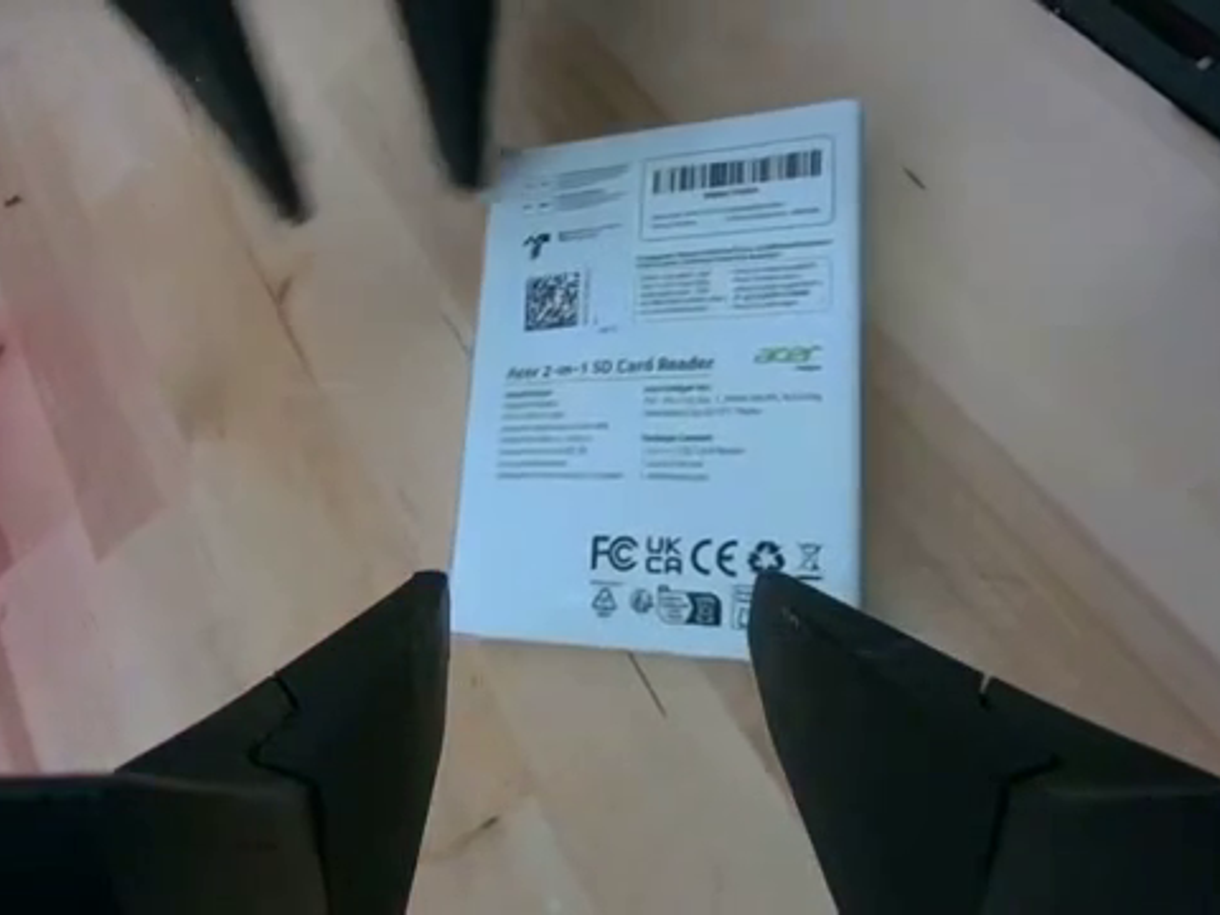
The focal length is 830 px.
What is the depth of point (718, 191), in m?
0.173
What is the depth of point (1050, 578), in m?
0.148
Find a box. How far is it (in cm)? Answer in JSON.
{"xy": [662, 382], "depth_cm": 16.9}
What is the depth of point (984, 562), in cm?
15.3
